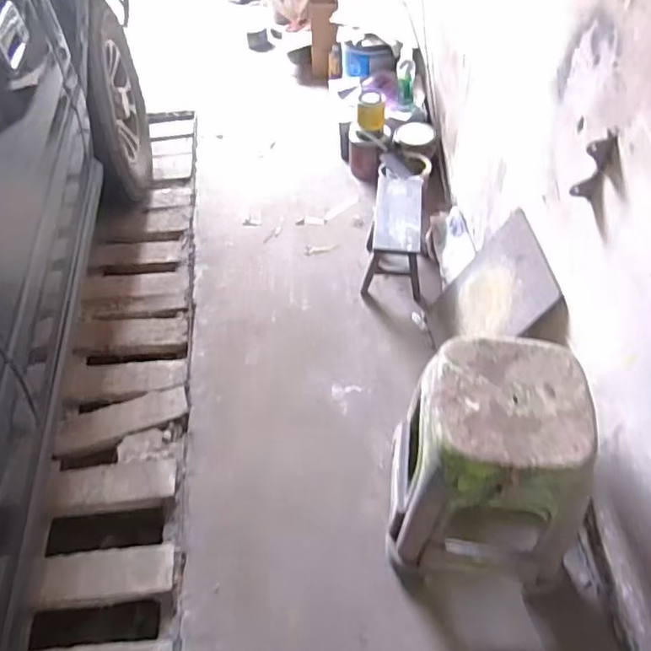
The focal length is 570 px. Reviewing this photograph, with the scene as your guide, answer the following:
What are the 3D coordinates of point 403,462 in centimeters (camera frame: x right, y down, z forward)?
(18.7, 32.8, 136.6)

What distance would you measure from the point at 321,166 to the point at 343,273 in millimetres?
658

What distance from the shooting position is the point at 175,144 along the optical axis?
2.660 m

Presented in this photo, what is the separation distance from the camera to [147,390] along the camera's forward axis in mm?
1851

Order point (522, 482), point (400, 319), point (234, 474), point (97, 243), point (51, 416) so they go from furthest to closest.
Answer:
1. point (97, 243)
2. point (400, 319)
3. point (234, 474)
4. point (51, 416)
5. point (522, 482)

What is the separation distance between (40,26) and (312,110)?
1.551 m

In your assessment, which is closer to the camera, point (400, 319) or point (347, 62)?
point (400, 319)

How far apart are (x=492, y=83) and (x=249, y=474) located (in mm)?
1358

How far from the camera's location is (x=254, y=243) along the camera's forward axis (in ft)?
7.139

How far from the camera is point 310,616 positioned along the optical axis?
1.340 metres

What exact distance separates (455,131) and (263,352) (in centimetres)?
109.0

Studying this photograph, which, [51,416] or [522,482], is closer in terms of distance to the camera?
[522,482]

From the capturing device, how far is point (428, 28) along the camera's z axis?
2.197 m

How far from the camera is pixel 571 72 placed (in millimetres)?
1240

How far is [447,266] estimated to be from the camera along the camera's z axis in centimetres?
210.0

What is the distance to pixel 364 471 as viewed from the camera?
1.528 m

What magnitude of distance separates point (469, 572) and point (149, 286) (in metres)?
1.435

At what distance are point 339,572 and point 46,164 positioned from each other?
1.234 metres

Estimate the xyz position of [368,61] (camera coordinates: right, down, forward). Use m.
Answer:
(0.190, -1.177, 2.547)

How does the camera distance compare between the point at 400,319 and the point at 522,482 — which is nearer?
the point at 522,482

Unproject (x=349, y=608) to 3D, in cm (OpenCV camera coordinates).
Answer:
(5.7, 66.7, 134.4)

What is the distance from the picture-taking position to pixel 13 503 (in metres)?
1.056

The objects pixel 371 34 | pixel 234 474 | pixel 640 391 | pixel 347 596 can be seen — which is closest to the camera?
pixel 640 391
